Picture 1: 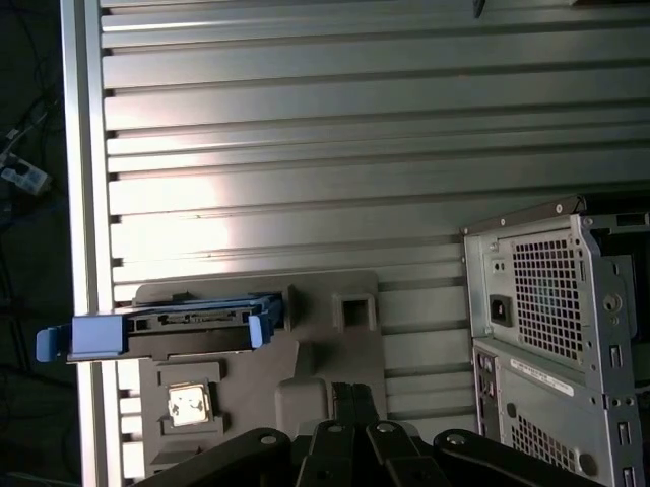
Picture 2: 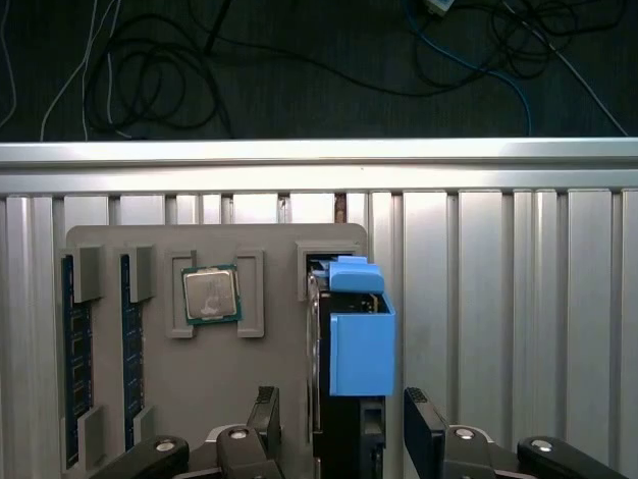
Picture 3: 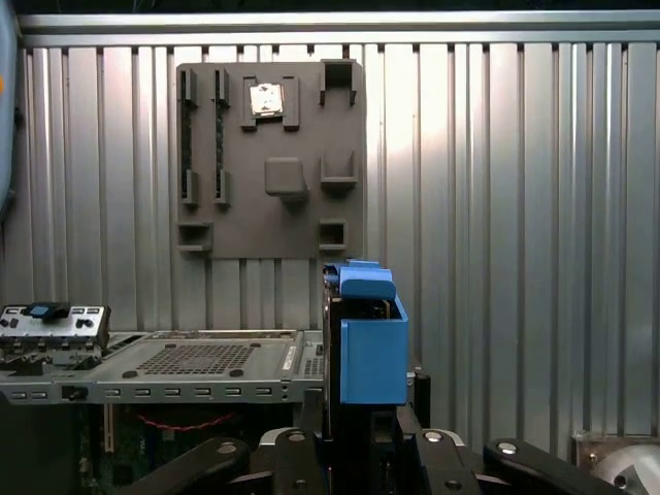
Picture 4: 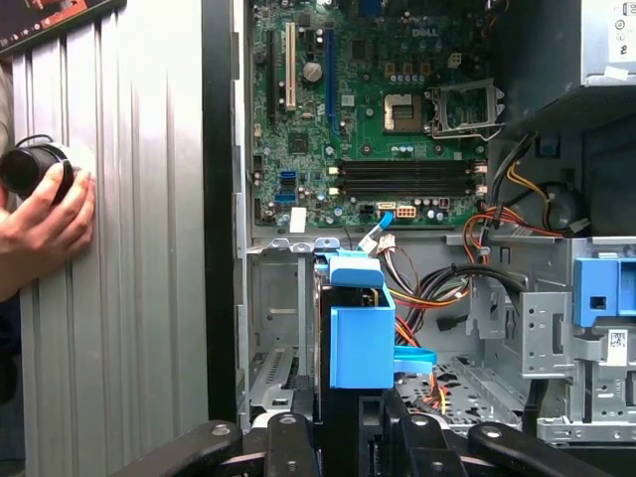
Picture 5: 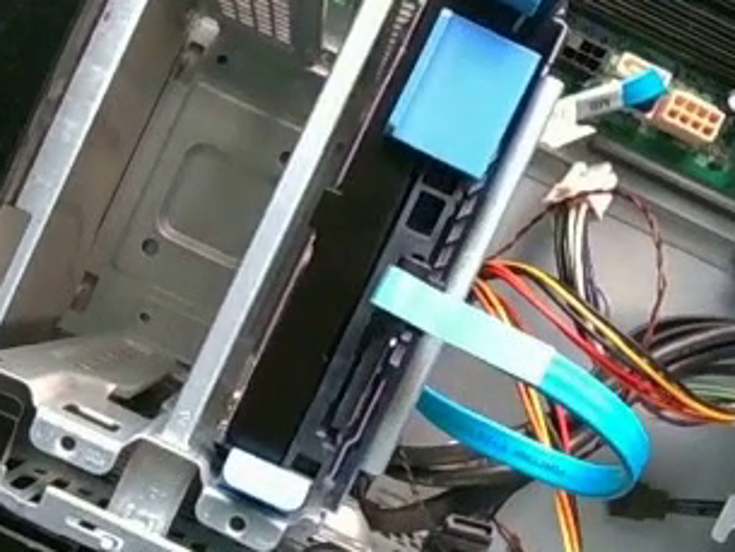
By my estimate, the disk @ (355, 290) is 0.19 meters from the camera.
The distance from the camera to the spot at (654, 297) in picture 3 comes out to 0.47 meters.
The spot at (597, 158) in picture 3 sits 0.47 meters from the camera.
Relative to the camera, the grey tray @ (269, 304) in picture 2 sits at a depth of 0.28 meters.
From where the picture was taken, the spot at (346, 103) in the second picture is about 1.13 meters away.
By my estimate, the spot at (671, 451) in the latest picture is 0.34 meters from the camera.
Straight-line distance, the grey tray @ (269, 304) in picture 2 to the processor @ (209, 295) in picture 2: 0.04 meters.
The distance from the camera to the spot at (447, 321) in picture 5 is 0.18 meters.
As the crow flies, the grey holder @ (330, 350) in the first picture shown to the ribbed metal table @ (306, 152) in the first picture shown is 0.18 meters.
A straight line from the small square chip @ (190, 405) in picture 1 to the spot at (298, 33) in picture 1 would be 0.35 meters long.
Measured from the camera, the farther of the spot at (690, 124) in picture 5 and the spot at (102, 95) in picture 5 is the spot at (690, 124) in picture 5.
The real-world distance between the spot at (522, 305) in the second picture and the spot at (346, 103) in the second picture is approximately 0.95 meters.
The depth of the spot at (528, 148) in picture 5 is 0.19 meters.
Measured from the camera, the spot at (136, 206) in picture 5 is 0.33 meters away.
